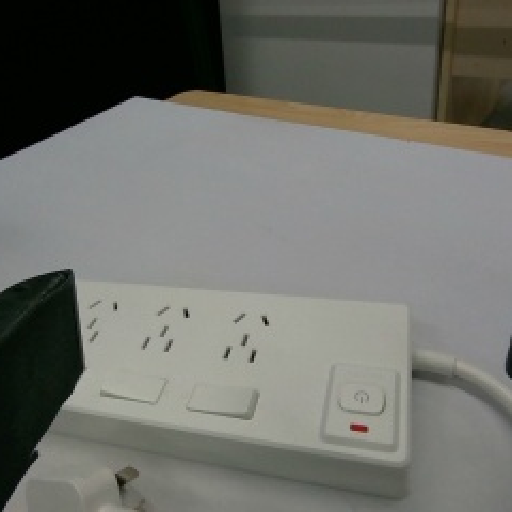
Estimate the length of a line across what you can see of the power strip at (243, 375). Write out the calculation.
Physical size ≈ 8.6 cm
Endpoints: (228, 465), (258, 295)
Size in the image = √((258 - 228)² + (465 - 295)²) = 173 px
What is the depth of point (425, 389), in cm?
21.7
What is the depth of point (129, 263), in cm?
33.6
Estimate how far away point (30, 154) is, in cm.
54.5
